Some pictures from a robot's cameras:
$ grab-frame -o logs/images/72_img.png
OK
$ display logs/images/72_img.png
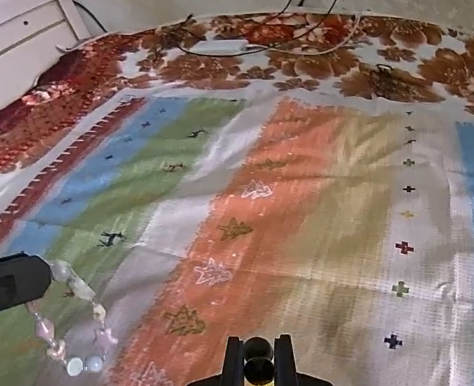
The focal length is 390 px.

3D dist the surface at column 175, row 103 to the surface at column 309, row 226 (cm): 44.5
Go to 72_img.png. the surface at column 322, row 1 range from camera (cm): 93.9
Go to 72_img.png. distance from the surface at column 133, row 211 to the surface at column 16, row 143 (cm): 44.5
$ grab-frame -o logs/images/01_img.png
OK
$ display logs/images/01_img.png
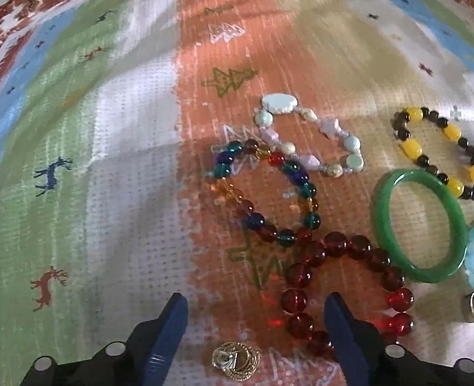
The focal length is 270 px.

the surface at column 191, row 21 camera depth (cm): 24.1
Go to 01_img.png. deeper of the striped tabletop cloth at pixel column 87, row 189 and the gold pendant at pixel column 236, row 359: striped tabletop cloth
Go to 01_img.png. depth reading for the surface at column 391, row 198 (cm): 14.3
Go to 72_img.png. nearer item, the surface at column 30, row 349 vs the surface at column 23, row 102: surface at column 30, row 349
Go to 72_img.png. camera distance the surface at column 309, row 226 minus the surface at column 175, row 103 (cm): -33.1
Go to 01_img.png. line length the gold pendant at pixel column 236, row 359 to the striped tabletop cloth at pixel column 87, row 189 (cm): 13.6
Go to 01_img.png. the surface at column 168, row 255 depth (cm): 13.5
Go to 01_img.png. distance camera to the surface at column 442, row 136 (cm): 16.3
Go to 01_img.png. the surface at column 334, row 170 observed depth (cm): 15.0
